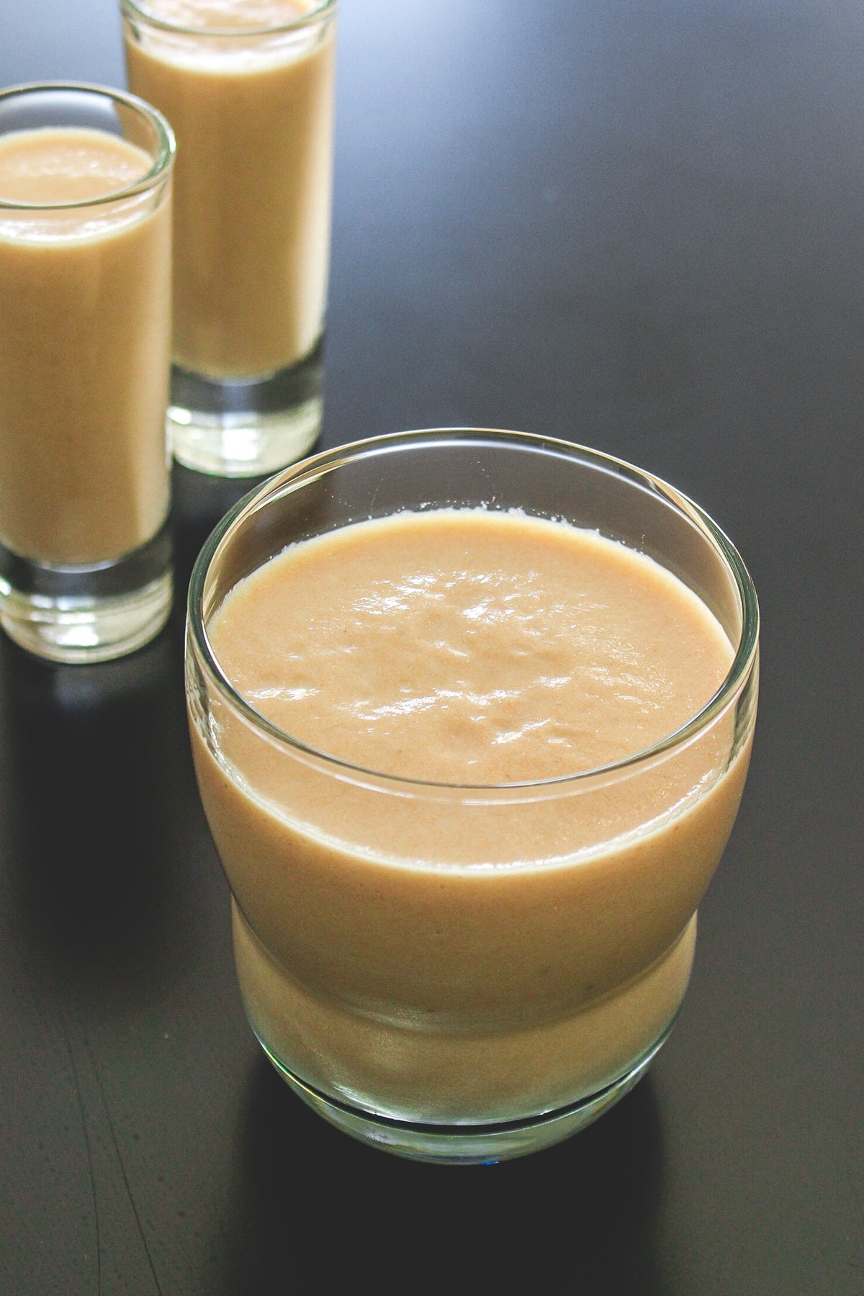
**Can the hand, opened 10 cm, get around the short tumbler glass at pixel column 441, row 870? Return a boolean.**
true

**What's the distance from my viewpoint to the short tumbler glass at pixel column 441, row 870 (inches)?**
13.4

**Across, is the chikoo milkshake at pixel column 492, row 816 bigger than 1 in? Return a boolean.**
true

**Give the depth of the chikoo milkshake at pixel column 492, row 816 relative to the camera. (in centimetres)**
34.1

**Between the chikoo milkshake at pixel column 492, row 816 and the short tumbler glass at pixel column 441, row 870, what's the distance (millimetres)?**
10

